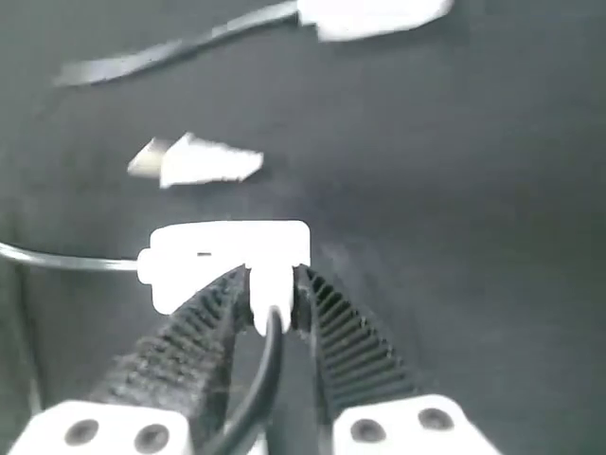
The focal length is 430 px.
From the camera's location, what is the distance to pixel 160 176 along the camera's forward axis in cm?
21.1

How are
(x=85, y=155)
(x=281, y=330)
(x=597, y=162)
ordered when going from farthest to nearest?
(x=85, y=155) > (x=597, y=162) > (x=281, y=330)

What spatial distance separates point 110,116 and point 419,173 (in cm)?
15.3

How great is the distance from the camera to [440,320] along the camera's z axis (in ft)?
0.65

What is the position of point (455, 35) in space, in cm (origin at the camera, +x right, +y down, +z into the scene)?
(7.2, -8.4, 19.6)

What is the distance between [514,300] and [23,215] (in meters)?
0.24

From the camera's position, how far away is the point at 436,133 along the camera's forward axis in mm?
197

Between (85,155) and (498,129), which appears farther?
(85,155)

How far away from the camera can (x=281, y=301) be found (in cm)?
12.8

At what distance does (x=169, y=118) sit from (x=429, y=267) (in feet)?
0.47

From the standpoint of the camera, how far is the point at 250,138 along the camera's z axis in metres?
0.21

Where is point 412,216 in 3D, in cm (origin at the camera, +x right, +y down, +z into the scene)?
(5.3, -0.2, 19.9)

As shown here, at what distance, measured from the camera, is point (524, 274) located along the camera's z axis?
19.4cm

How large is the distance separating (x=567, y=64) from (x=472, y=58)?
4.1cm

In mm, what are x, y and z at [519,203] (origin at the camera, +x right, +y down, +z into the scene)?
(100, -8, 194)

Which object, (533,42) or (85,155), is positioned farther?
(85,155)

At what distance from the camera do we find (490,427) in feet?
0.65

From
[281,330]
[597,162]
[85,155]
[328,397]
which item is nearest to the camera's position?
[328,397]

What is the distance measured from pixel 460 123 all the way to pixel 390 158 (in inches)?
1.36

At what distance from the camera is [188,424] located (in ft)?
0.25

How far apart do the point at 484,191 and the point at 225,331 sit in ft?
0.47

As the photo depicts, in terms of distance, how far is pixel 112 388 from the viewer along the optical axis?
8.3 centimetres

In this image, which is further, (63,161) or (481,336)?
(63,161)
